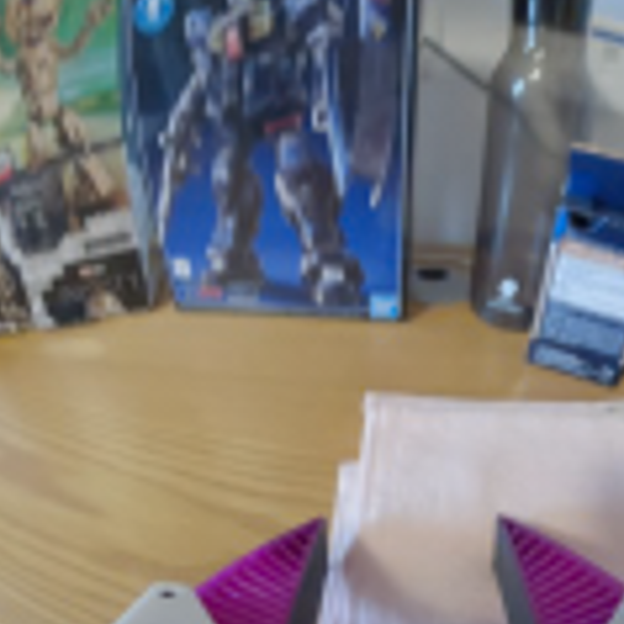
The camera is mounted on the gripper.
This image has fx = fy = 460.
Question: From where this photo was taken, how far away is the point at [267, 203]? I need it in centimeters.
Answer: About 31.1 cm.

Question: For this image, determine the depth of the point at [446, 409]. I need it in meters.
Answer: About 0.257 m.

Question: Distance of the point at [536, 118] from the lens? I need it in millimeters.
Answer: About 248 mm.

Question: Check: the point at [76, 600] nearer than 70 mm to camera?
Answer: No.

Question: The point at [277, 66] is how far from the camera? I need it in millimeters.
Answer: About 253 mm.

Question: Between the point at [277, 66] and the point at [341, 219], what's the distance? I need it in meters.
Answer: About 0.111 m.

